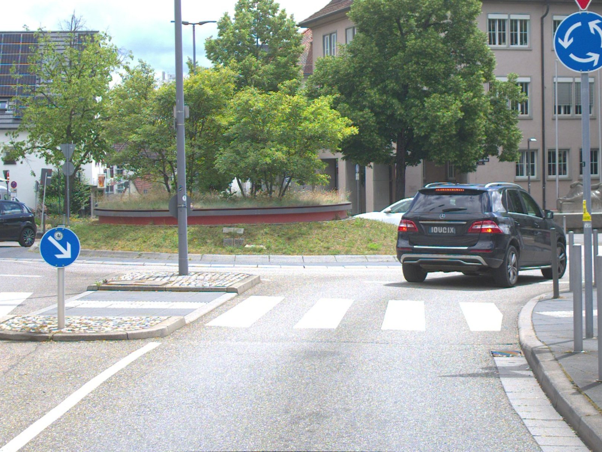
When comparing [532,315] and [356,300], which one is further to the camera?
[356,300]

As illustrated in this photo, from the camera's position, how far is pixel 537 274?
2616cm

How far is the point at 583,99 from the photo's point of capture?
68.7 m

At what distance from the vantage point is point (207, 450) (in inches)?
312

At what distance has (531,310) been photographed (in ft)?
58.0

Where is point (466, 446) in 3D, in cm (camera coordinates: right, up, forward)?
(105, -138, 818)

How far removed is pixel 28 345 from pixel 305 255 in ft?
57.5

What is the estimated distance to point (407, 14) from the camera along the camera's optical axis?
56109mm

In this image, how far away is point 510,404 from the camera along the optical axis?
969 centimetres

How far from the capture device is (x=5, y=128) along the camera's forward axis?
62483 mm

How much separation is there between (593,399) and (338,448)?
6.94 ft

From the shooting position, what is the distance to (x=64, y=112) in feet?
193

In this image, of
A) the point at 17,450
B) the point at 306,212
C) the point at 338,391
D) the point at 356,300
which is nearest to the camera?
the point at 17,450

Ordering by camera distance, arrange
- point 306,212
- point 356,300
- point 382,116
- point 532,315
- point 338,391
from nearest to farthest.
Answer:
point 338,391, point 532,315, point 356,300, point 306,212, point 382,116

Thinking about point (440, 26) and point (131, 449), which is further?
point (440, 26)

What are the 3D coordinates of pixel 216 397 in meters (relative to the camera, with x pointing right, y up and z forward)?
(-0.65, -1.31, 9.87)

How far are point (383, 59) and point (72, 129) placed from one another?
51.9 ft

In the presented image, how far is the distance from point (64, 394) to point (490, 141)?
160ft

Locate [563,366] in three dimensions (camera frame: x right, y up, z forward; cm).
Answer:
(216, -115, 1067)

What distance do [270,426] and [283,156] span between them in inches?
917

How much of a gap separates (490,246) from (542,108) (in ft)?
158

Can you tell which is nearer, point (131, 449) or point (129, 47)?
point (131, 449)

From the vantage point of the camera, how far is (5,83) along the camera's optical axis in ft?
214
